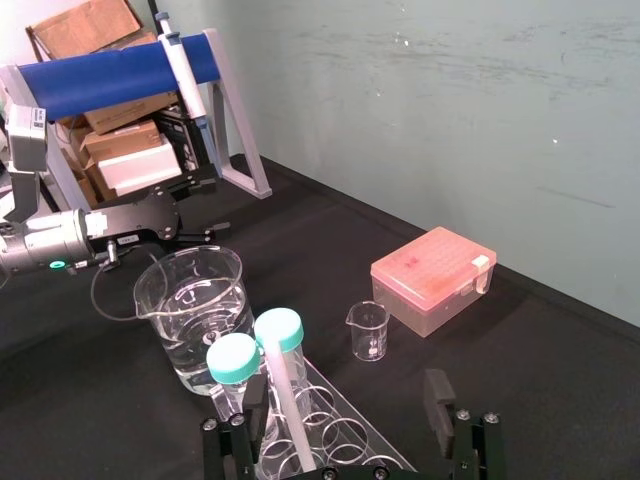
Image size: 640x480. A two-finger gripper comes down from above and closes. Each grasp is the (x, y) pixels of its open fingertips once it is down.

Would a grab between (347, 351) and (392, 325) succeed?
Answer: Yes

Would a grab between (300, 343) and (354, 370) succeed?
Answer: No

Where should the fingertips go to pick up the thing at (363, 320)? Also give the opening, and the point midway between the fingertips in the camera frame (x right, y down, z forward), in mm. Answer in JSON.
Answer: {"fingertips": [[338, 336], [400, 334]], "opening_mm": 62, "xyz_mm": [45, 90, 398]}

